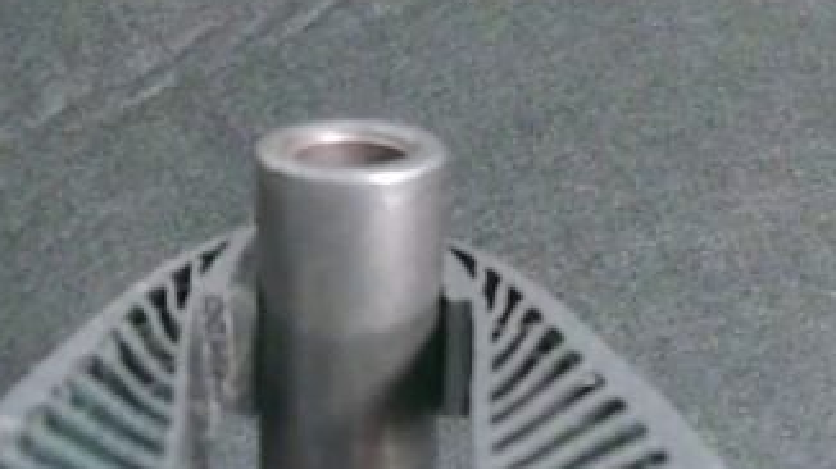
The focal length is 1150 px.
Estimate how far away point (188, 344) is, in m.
0.109
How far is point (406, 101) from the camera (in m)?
0.251
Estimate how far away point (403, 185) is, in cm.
11.6
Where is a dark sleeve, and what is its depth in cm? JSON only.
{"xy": [347, 293], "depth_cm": 11.7}
